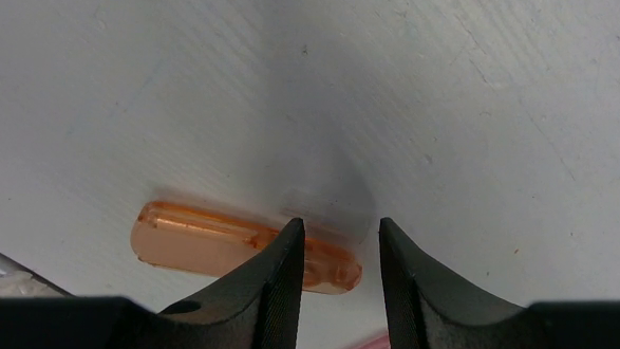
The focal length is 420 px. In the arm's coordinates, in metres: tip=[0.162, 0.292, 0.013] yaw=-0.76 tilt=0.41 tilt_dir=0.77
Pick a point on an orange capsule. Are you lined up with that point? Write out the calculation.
Orange capsule: at (238, 244)
Spot straight below the gripper: (342, 207)
Offset right in the image ≈ -0.038 m
Offset up in the image ≈ -0.009 m
Image right, in the arm's axes = (cos(yaw), sin(yaw)) = (cos(-0.76), sin(-0.76)) = (0.725, -0.689)
Image up, in the arm's axes = (-sin(yaw), cos(yaw)) = (0.689, 0.725)
Move = offset right × image right + offset up × image up = -0.038 × (0.725, -0.689) + (-0.009) × (0.689, 0.725) = (-0.034, 0.020) m
New position = tip + move = (0.162, 0.292) + (-0.034, 0.020) = (0.128, 0.312) m
Distance to move = √((-0.034)² + 0.020²) = 0.039 m
Lined up (within 0.02 m)? 0.039 ≥ 0.02, so no
